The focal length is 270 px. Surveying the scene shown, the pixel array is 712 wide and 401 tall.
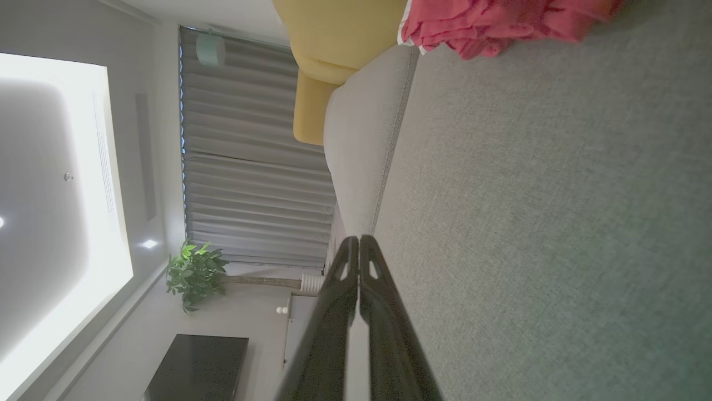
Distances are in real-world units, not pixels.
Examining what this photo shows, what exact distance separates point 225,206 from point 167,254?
107.7 centimetres

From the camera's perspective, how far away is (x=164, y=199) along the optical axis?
3522 millimetres

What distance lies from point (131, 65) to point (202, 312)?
2687 mm

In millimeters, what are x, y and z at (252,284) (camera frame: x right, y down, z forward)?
(-1374, 815, 3605)

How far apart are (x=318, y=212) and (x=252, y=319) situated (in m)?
1.651

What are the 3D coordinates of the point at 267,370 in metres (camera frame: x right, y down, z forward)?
(-0.867, 1.442, 2.656)

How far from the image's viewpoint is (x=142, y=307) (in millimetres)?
3046

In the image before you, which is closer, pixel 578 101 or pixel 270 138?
pixel 578 101

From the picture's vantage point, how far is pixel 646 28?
3.88 inches

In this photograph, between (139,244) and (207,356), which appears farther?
(139,244)

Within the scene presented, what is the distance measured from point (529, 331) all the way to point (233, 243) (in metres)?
4.331

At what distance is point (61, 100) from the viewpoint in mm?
1868

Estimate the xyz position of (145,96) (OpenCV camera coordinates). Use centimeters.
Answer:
(-229.9, -138.3, 290.4)

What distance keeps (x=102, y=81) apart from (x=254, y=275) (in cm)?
253.2

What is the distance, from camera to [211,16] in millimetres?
2250

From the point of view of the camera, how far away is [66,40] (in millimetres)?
1884

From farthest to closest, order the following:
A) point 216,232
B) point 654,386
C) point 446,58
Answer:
point 216,232 > point 446,58 > point 654,386

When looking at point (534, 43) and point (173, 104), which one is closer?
point (534, 43)

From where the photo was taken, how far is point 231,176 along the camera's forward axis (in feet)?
11.916

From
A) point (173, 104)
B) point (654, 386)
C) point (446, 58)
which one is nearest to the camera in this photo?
point (654, 386)

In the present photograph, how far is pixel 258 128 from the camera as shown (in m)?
3.452

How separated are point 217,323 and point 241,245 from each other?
1288 millimetres

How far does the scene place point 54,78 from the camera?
5.862 feet
